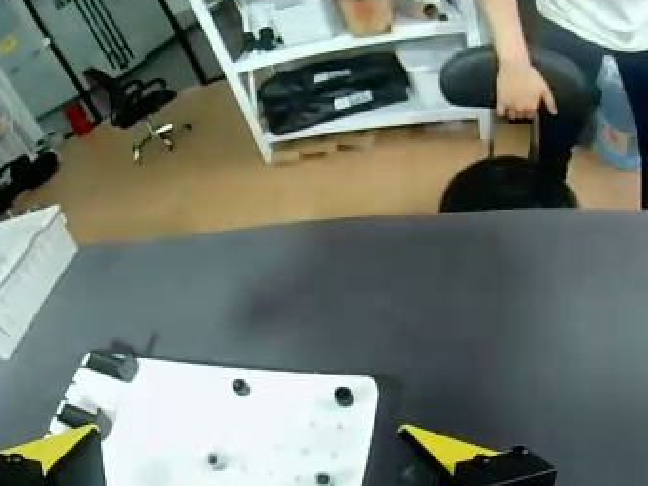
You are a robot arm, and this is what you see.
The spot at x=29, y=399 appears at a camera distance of 13.4 inches.
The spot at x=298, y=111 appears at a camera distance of 77.1 inches.
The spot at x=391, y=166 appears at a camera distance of 72.3 inches.
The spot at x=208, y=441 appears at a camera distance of 10.2 inches.
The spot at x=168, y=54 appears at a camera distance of 139.3 inches.
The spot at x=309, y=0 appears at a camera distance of 59.1 inches.
